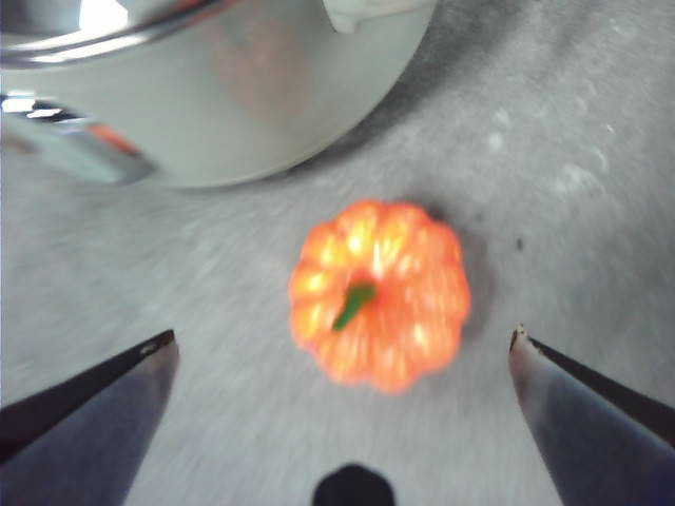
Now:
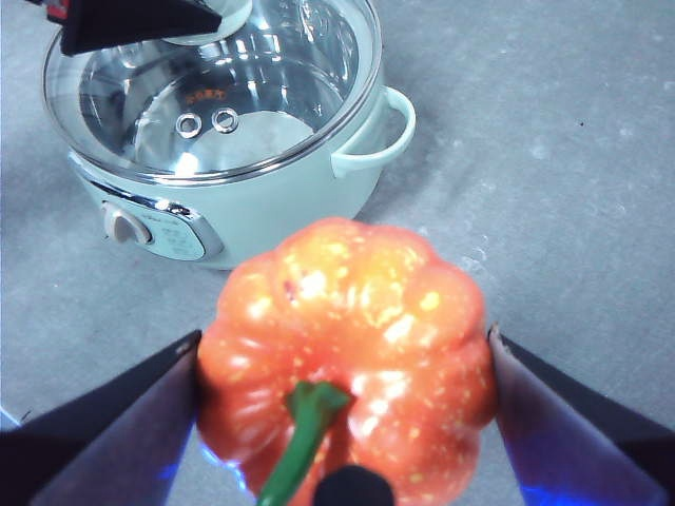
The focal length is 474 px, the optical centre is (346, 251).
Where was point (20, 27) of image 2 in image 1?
out of view
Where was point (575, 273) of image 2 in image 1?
out of view
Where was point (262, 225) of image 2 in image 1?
[205, 129]
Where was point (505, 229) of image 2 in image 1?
[647, 114]
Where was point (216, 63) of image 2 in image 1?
out of view
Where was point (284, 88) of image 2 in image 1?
out of view
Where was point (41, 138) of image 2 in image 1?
out of view
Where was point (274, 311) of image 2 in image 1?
moved
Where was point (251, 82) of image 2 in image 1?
out of view
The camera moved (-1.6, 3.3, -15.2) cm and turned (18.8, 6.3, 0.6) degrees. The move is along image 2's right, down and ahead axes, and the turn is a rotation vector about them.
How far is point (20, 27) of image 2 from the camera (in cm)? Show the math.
In image 1: out of view, so can't triangulate
Estimated depth ~ 58.3 cm
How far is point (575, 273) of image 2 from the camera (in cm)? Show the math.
In image 1: out of view, so can't triangulate
Estimated depth ~ 39.7 cm
